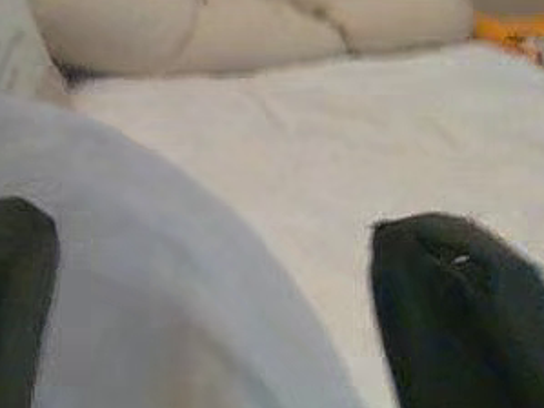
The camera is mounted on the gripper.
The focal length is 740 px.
Which object lies further away from the lens, the spot at pixel (246,141) or the spot at pixel (31,272)? spot at pixel (246,141)
Is the spot at pixel (273,88) nearer the camera than the spot at pixel (492,261), or is it the reverse? spot at pixel (492,261)
Find the distance between the spot at pixel (228,152) and the spot at pixel (273,88). Give it in cm. 22.9
Estimate how far from the lens the spot at pixel (228,152) is. Give it in cm. 82.5
From the viewpoint of this shot, is the spot at pixel (62,126) under 14 centimetres away? Write 1 for yes and 0 for no. 0
